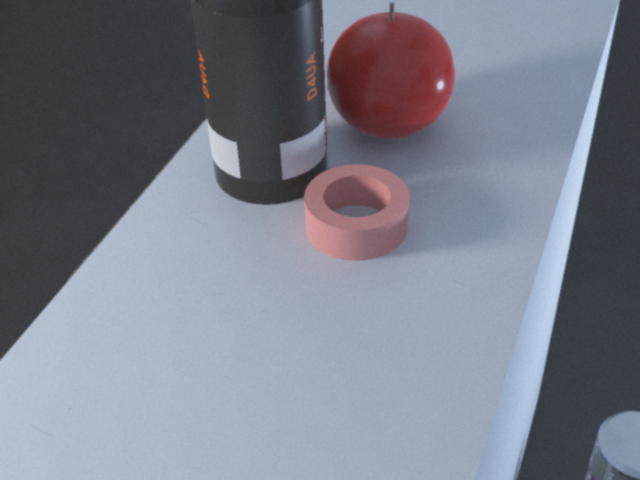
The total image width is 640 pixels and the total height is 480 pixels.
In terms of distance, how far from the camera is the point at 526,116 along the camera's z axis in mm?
502

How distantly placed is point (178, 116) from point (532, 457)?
28.65 inches

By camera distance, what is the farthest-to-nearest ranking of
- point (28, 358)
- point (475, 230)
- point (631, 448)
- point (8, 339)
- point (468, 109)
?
1. point (8, 339)
2. point (631, 448)
3. point (468, 109)
4. point (475, 230)
5. point (28, 358)

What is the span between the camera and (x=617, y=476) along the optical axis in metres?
0.698

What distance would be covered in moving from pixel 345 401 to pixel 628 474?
0.423 m

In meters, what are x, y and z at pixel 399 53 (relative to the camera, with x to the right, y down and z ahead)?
(0.040, -0.094, 0.446)

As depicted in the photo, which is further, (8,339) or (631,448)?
(8,339)

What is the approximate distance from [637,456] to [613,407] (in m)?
0.191

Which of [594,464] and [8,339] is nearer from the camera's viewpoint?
[594,464]

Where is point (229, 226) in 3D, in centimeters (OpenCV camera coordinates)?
(-4.5, -0.7, 43.8)

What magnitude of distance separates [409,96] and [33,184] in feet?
2.809

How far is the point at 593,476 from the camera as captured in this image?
2.398ft

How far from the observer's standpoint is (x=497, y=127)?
495mm

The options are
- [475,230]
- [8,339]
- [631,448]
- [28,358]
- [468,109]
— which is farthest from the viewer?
[8,339]

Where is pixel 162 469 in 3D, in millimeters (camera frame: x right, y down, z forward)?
(-59, 86, 334)

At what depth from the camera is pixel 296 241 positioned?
42.8 cm

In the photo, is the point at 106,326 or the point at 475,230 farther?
the point at 475,230

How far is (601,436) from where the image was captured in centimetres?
71.5

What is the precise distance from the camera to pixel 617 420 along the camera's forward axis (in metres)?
0.724

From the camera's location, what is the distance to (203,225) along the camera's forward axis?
440 millimetres

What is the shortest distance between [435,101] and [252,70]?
10.8cm

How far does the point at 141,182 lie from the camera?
1.186 meters

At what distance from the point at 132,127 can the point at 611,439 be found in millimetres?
830
